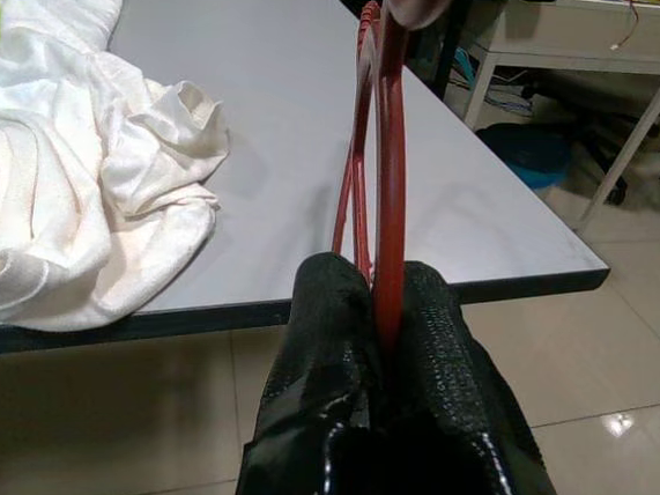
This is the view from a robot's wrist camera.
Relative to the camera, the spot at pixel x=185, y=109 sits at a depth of 0.267m.
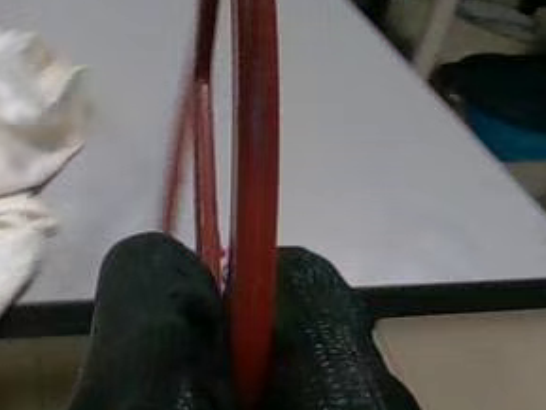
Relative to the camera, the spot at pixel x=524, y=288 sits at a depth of 0.297m.
